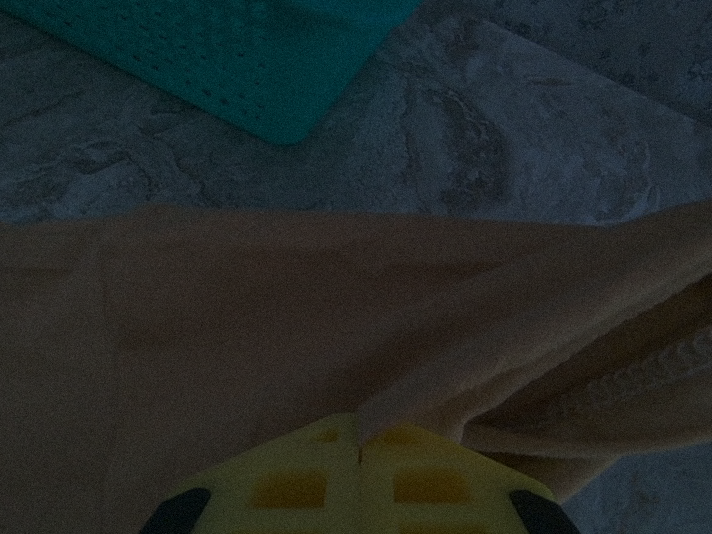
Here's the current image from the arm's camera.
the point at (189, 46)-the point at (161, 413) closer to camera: the point at (161, 413)
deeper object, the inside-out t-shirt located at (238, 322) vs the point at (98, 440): the inside-out t-shirt located at (238, 322)
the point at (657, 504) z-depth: 21.1 cm
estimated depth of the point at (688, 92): 46.6 cm
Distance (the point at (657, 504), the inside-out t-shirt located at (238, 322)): 19.9 cm
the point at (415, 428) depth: 8.4 cm
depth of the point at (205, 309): 18.4 cm
